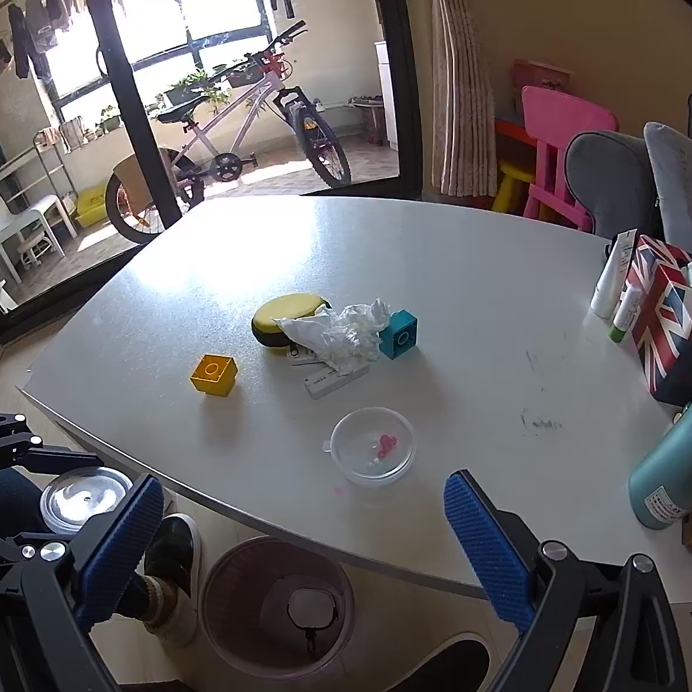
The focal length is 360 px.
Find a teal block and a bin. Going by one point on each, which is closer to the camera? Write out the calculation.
Teal block: at (399, 334), depth ≈ 30.5 cm
Bin: at (276, 606), depth ≈ 56.3 cm
Depths: 30.5 < 56.3
Closer to the camera: teal block
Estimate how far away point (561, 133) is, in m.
0.665
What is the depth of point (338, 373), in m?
0.306
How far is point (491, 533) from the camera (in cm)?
7.8
